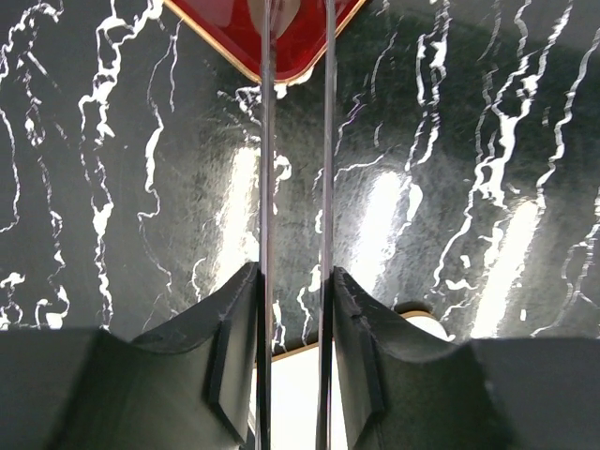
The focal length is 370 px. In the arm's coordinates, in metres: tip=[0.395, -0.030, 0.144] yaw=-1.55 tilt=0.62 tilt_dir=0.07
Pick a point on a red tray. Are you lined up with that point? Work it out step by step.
Red tray: at (221, 21)
Spot straight below the gripper: (304, 210)
Offset right in the image ≈ -0.056 m
Offset up in the image ≈ 0.128 m
Image right, in the arm's axes = (cos(yaw), sin(yaw)) = (cos(-1.55), sin(-1.55)) = (0.021, -1.000)
Image up, in the arm's axes = (-sin(yaw), cos(yaw)) = (1.000, 0.021)
Move = offset right × image right + offset up × image up = -0.056 × (0.021, -1.000) + 0.128 × (1.000, 0.021) = (0.127, 0.059) m
Target = tip + move = (0.395, -0.030) + (0.127, 0.059) = (0.522, 0.029) m
Length of the move = √(0.127² + 0.059²) = 0.140 m
Lined up (within 0.02 m)? 0.140 ≥ 0.02, so no
